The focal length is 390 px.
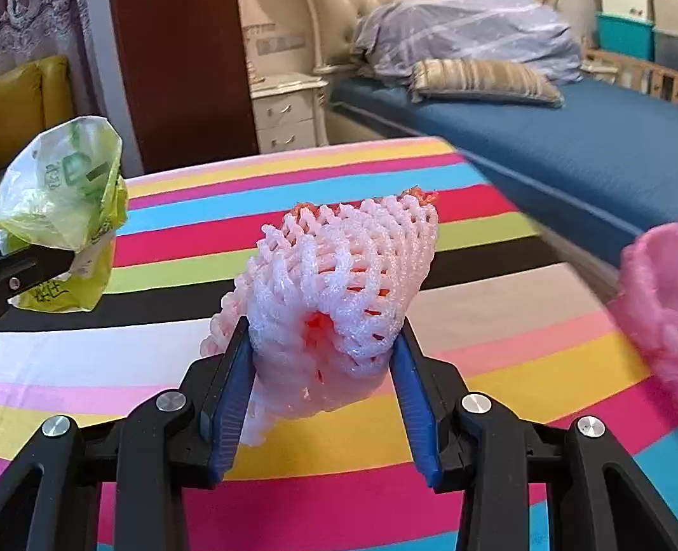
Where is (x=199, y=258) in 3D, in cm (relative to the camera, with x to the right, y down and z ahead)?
(-12.7, -1.4, 34.3)

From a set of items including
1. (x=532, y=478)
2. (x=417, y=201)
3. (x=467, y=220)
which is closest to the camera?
(x=532, y=478)

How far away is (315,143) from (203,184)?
1.350m

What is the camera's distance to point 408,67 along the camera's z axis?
1.465 m

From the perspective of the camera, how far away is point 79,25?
1.183 metres

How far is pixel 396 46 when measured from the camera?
4.783 feet

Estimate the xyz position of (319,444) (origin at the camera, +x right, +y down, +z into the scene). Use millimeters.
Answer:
(-9, 89, 193)

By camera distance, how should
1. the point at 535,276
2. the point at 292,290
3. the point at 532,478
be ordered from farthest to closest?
the point at 535,276 → the point at 292,290 → the point at 532,478

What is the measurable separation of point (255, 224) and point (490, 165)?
32.29 inches

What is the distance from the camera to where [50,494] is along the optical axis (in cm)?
4.6

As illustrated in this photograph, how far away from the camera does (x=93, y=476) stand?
62 mm

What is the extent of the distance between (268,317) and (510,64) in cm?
146.6

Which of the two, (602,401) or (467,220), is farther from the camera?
(467,220)

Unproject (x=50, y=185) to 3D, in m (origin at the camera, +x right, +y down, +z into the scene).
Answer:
(-0.127, -0.036, 0.135)

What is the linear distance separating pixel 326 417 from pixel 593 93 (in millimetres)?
1912

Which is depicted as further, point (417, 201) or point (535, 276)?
point (535, 276)

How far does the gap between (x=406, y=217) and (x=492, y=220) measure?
0.249 m

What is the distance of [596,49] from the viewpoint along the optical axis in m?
2.446

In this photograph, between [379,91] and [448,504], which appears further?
[379,91]

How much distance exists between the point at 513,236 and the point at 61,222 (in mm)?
337

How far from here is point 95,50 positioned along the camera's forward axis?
1159mm

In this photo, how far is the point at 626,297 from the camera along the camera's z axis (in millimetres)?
229

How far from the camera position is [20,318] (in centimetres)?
28.0
